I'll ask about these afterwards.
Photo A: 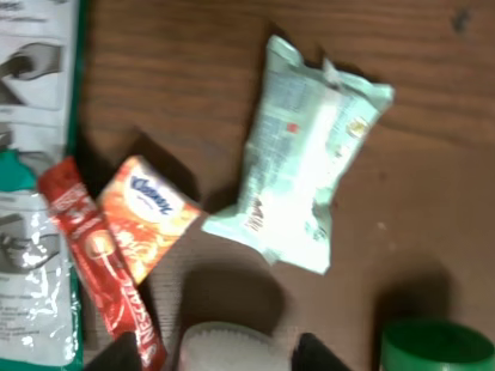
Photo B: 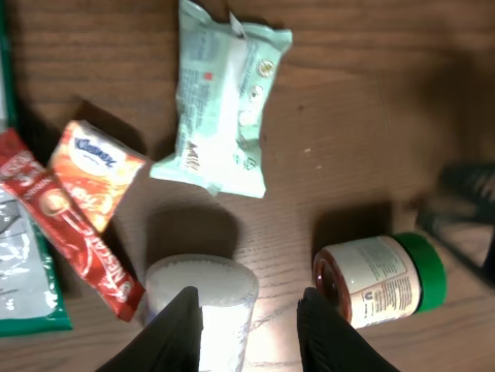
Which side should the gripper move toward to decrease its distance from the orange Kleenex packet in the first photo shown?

left

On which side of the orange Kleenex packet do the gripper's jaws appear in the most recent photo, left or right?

right

